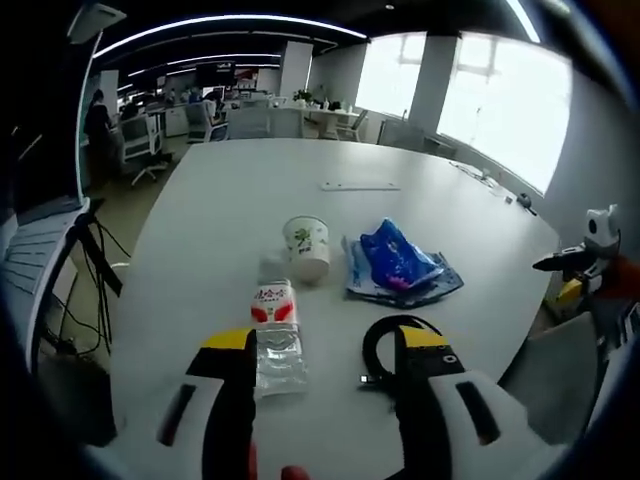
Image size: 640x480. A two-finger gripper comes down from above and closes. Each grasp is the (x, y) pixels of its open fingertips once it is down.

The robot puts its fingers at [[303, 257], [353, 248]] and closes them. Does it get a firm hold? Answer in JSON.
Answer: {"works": false, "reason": "finger_hits_object"}

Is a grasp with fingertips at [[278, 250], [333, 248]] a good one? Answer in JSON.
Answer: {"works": true}

